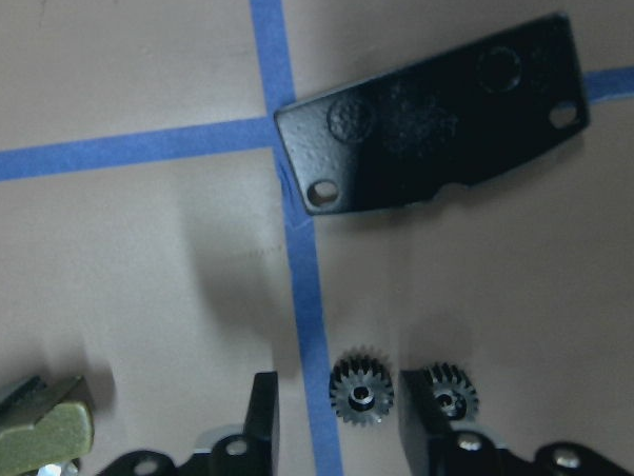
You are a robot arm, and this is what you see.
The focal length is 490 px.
Seen from the wrist camera, the small dark toothed bearing gear @ (361, 385) is offset from the fingertips by 0.01 m right.
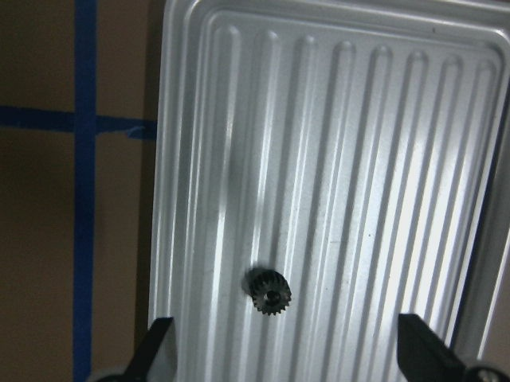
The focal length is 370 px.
Seen from the wrist camera, the ribbed metal tray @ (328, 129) is offset from the fingertips by 0.03 m right.
